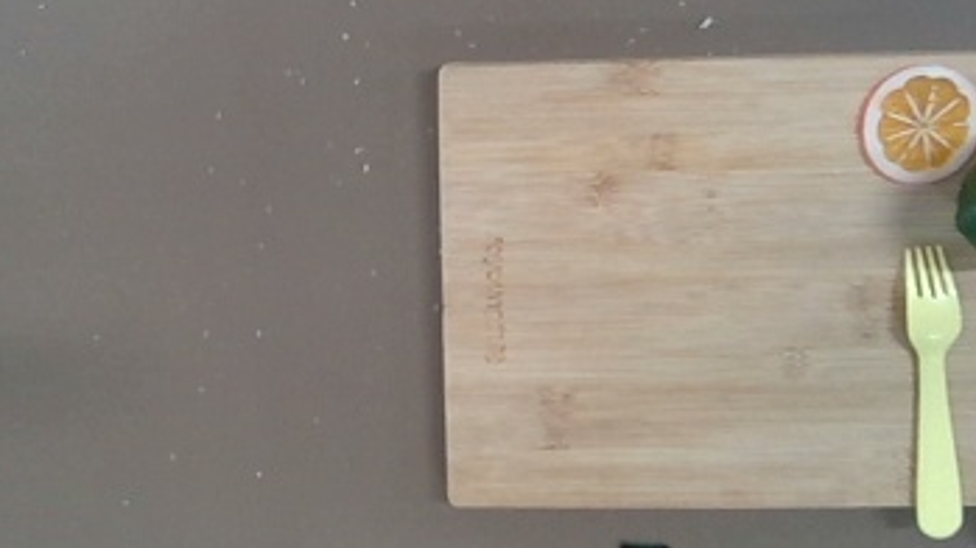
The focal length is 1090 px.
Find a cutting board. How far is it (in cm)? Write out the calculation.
Location: (672, 239)
Opposite edges: (782, 57), (787, 504)
Size in the image = sqrt((787 - 782)**2 + (504 - 57)**2) = 447 px
Real size ~ 23.6 cm
Depth = focal length * real size / size in the image = 1090 * 23.6 / 447 = 57.5 cm
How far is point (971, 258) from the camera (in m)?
0.53
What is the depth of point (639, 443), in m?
0.57
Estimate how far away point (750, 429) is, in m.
0.56
